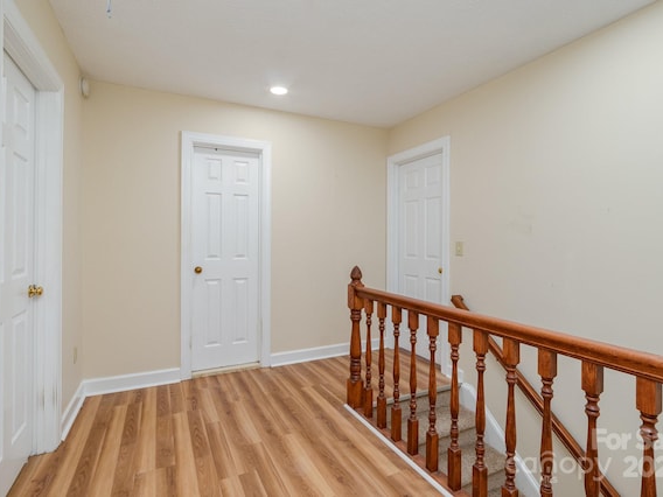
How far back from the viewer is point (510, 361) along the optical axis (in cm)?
146

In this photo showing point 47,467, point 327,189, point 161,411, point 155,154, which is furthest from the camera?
point 327,189

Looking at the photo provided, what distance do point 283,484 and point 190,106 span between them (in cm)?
290

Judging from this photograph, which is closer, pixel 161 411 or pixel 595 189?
pixel 595 189

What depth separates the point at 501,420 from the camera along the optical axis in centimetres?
272

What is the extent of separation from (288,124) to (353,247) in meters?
1.40

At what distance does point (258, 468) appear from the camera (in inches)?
73.9

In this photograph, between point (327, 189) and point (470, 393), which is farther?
point (327, 189)

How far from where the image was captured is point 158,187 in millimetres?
2987

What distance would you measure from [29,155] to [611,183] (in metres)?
3.26

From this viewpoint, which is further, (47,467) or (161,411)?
(161,411)

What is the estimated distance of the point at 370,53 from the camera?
7.78 feet

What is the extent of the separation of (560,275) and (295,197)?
231 centimetres

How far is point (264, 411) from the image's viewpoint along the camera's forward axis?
2.50 metres

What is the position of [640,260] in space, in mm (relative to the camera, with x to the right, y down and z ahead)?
(1683, 67, 1906)

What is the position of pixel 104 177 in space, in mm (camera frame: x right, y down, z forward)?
(-1771, -552, 2815)

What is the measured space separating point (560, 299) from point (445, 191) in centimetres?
132

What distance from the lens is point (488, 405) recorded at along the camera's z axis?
2.83 meters

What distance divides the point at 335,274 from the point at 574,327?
2125 mm

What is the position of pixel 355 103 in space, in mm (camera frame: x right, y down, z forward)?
(219, -1322, 3234)

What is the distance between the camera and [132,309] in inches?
115

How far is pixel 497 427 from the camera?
2707mm

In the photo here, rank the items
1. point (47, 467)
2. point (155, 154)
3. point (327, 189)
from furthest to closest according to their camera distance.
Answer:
point (327, 189), point (155, 154), point (47, 467)
